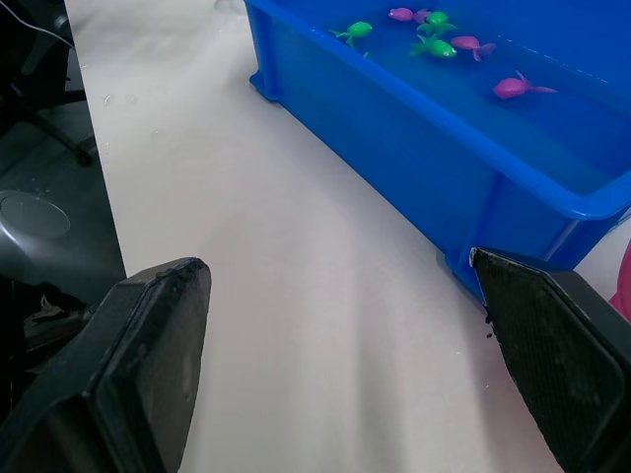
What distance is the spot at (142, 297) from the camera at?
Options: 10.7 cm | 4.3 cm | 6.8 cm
6.8 cm
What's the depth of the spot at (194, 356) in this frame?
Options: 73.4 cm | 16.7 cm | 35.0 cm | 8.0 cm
8.0 cm
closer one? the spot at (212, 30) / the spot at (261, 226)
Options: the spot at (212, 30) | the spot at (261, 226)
the spot at (261, 226)
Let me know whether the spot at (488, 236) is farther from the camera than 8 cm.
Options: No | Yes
Yes
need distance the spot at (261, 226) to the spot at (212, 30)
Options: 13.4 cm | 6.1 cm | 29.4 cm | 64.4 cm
29.4 cm
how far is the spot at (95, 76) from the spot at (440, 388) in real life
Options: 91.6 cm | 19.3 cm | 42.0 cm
42.0 cm
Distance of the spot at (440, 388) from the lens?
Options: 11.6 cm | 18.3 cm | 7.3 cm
18.3 cm
